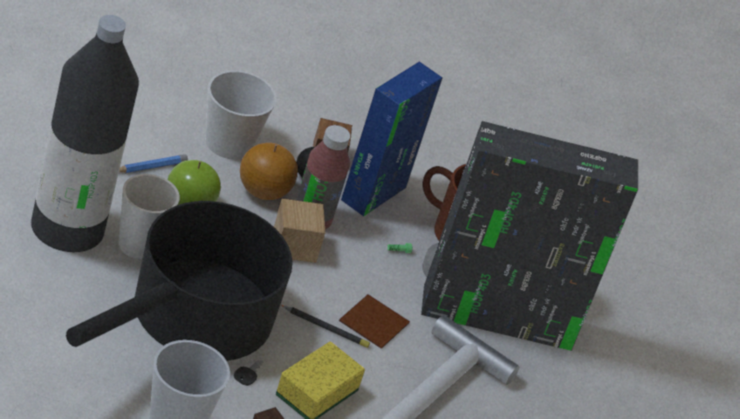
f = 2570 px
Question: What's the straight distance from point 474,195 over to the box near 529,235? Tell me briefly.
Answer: Best guess: 0.09 m.

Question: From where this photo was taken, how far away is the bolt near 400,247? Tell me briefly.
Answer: I'd say 3.15 m.

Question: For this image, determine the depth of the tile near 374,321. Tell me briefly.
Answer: 3.05 m, roughly.

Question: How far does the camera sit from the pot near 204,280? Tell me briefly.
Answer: It's about 3.03 m away.

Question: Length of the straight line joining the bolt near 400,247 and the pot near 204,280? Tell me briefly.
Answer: approx 0.26 m

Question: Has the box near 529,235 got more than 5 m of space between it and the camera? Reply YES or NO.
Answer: NO.

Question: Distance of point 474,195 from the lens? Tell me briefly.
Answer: It's about 2.95 m away.

